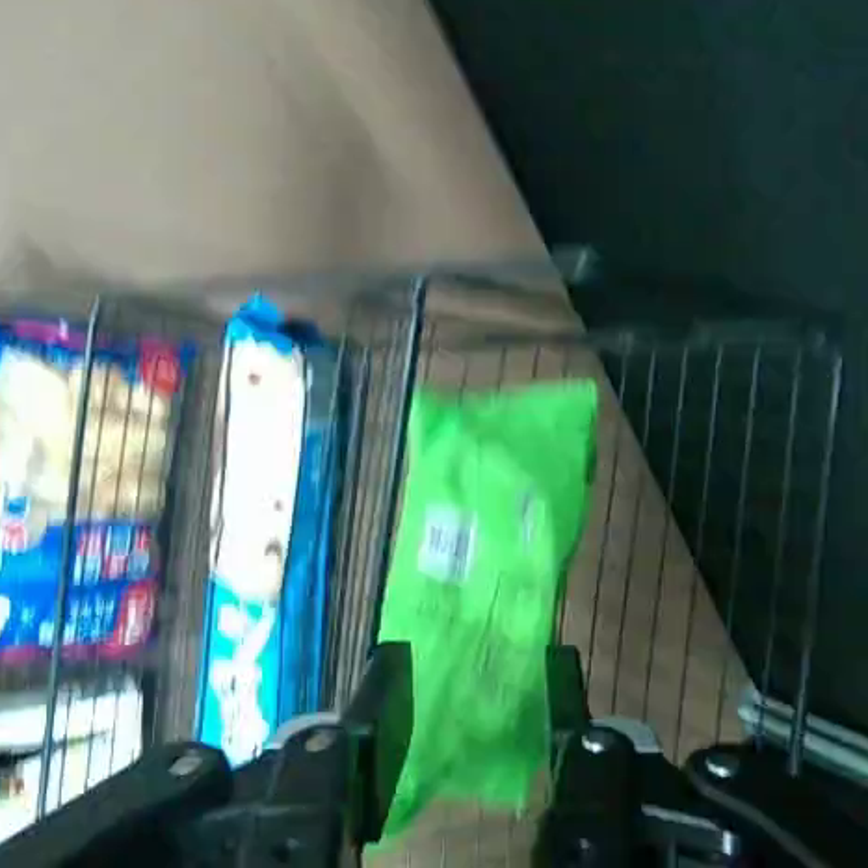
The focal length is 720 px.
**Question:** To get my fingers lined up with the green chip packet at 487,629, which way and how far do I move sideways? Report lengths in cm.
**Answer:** Right: 0.1 cm.

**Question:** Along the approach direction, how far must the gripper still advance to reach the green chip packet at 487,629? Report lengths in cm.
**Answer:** 2.3 cm.

